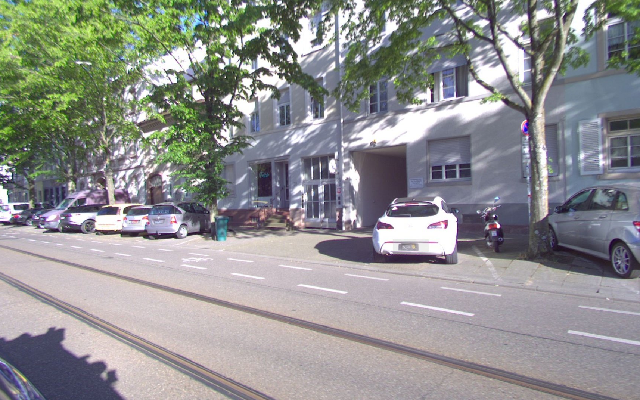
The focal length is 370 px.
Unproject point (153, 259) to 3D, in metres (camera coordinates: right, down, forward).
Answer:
(-4.75, 1.64, 10.57)

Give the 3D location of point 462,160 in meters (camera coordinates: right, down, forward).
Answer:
(5.17, -1.40, 13.56)

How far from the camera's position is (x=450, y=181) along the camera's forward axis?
45.6 feet

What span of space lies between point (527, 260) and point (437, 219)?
206cm

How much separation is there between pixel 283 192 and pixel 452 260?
43.1ft

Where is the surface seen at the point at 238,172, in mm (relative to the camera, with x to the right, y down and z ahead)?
(-4712, -1535, 21551)

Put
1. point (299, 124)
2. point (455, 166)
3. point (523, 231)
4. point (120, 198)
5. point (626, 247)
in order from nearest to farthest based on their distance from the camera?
1. point (626, 247)
2. point (523, 231)
3. point (455, 166)
4. point (299, 124)
5. point (120, 198)

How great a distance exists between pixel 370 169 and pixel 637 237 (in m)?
12.5

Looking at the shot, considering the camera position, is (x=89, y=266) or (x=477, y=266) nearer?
(x=477, y=266)

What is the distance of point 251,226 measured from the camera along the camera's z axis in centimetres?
2076

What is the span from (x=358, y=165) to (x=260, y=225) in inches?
258

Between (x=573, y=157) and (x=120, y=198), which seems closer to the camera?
(x=573, y=157)

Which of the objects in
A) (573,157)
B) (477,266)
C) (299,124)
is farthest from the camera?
(299,124)

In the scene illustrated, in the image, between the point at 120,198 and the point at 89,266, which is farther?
the point at 120,198

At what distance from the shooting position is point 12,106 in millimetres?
26313

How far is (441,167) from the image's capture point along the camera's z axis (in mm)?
14565

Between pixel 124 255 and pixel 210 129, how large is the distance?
5842mm

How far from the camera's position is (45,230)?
2284cm

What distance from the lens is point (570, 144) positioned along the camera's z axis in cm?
1129

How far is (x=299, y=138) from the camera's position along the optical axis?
1845 centimetres

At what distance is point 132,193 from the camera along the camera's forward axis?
30525 mm

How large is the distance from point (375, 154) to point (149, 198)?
19404 millimetres

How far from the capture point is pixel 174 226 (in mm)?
15657
